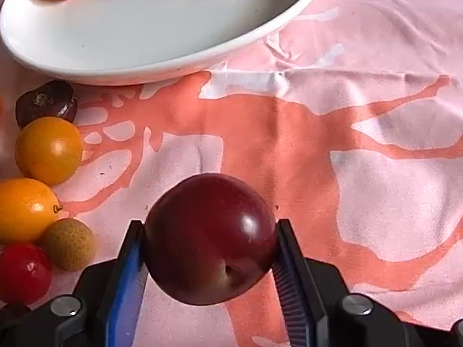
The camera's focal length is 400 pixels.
- What's the grasp width for the red plum?
(a) 1.8 cm (b) 3.7 cm
- (b) 3.7 cm
- Camera distance of the white plate?
(a) 26.1 cm (b) 9.6 cm (c) 5.8 cm (d) 15.8 cm
- (a) 26.1 cm
